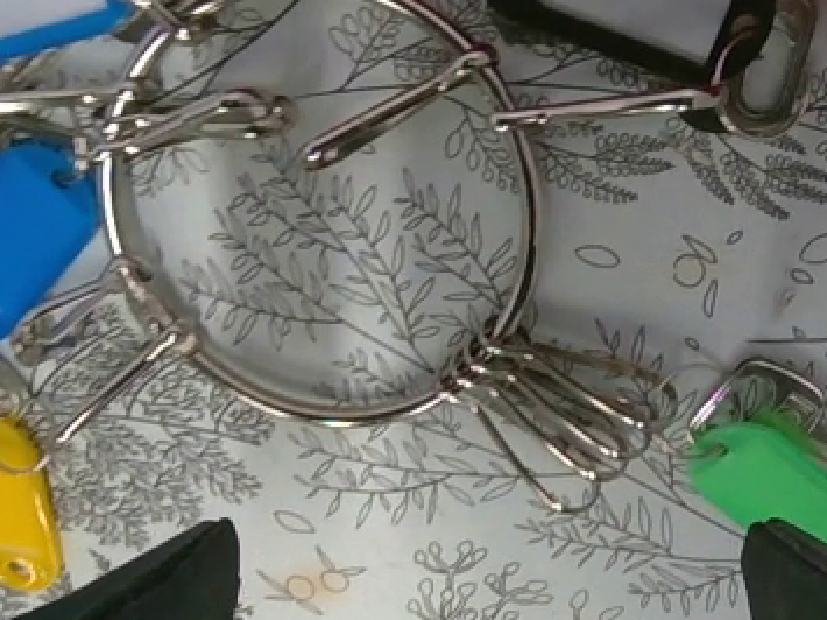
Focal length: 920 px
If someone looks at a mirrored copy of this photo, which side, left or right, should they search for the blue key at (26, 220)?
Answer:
right
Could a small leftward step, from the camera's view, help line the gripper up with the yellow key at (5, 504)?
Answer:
yes
